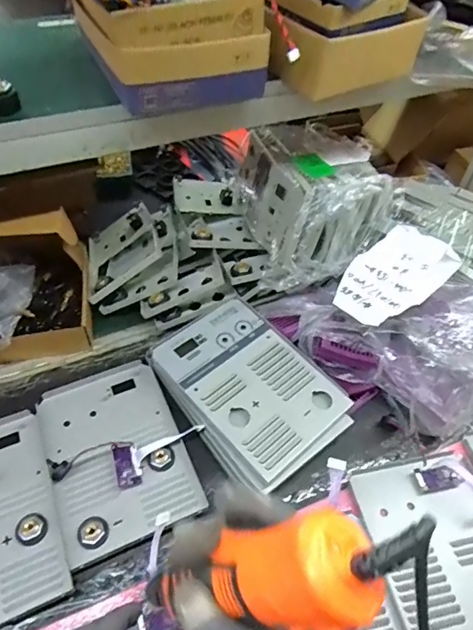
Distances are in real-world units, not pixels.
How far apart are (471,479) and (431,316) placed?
23.8 centimetres

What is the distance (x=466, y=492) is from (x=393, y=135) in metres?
0.754

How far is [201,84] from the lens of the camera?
1.772 feet

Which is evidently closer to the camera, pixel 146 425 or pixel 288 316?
pixel 146 425

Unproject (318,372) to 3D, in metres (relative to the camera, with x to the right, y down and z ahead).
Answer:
(0.128, 0.090, 0.725)

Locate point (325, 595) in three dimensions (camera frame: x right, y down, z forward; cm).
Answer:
(3.7, 11.6, 19.3)

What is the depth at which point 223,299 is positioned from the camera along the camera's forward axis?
83.8 centimetres

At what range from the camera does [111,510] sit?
0.621m

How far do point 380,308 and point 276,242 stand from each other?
0.673 ft

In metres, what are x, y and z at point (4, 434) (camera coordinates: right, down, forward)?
(-0.342, 0.176, 0.689)

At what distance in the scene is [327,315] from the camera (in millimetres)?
763

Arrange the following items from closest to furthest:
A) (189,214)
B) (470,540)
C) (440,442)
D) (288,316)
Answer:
(470,540) → (440,442) → (288,316) → (189,214)

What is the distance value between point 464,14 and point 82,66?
557 mm

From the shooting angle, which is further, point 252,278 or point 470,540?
point 252,278

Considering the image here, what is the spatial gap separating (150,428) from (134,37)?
509 mm

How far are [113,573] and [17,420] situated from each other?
26.5 centimetres

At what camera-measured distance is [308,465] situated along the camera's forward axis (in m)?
0.691

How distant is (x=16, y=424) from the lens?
2.278 feet

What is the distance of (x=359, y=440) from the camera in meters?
0.727

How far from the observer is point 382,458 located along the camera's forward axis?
69.9 centimetres

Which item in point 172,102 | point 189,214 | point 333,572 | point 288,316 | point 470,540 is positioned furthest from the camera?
point 189,214

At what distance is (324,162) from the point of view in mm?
785
